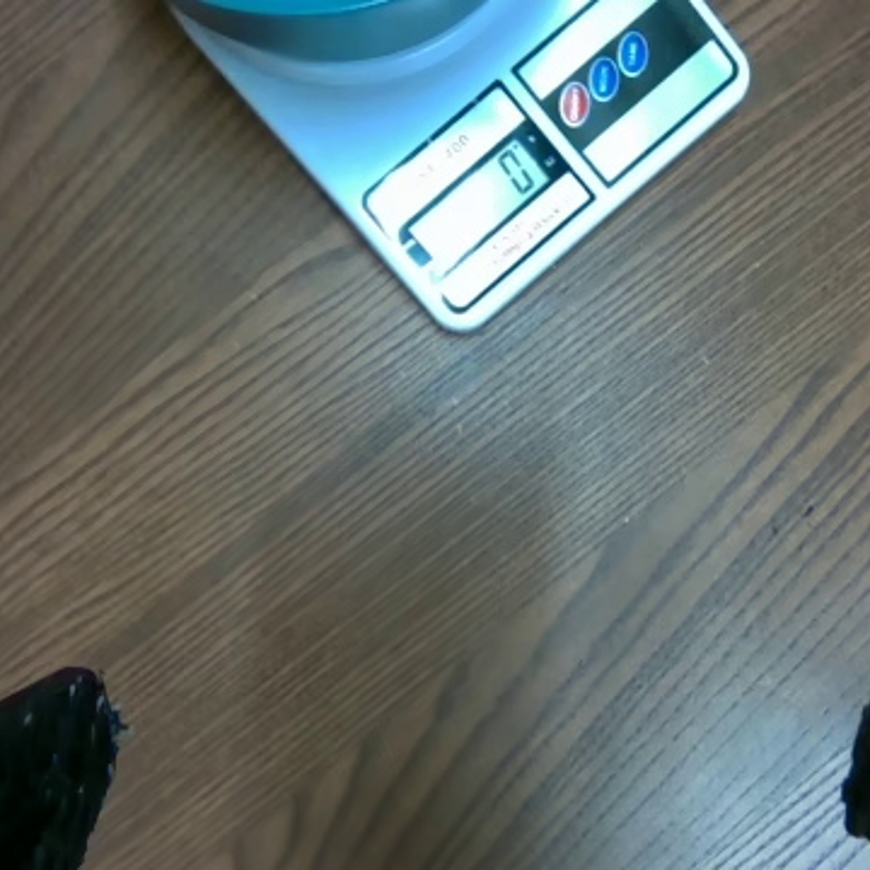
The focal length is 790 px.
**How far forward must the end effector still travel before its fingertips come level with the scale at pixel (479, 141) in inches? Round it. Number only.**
9

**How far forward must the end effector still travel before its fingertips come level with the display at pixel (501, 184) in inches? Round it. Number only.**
9

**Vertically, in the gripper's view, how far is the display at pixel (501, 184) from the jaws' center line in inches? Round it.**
up: 1

